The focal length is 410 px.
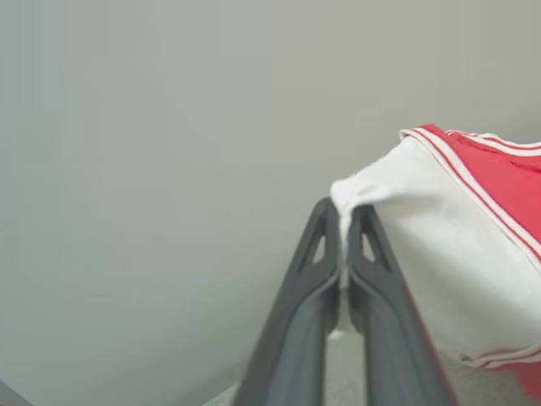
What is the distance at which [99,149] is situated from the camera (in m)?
0.506

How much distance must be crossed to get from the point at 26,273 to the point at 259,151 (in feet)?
1.073

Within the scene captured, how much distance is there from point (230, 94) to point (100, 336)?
392mm

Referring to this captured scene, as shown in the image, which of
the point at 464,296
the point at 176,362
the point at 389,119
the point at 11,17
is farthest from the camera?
the point at 176,362

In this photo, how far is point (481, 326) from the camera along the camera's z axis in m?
0.148

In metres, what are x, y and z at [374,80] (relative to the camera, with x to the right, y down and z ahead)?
(0.150, -0.177, 0.568)

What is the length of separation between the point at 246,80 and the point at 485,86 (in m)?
0.405

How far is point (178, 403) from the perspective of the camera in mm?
735

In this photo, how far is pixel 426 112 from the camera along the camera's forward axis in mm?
619

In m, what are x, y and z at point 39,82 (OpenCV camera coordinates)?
(-0.242, -0.127, 0.457)

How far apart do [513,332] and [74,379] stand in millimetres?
659

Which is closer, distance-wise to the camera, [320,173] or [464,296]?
[464,296]

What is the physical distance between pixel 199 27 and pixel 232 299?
1.322ft

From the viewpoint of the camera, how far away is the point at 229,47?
49.4 centimetres

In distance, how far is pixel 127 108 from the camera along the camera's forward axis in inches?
19.43

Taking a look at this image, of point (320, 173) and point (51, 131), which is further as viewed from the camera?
point (320, 173)

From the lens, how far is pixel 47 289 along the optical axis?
1.866ft

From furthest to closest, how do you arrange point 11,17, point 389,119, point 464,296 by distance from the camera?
1. point 389,119
2. point 11,17
3. point 464,296

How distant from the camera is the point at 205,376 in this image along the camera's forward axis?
72.6cm

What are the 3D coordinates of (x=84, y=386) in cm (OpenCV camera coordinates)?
(-27.4, 27.2, 65.8)

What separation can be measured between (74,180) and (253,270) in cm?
28.1

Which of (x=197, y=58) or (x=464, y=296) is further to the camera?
(x=197, y=58)

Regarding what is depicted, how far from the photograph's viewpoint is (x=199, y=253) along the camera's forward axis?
0.612 meters
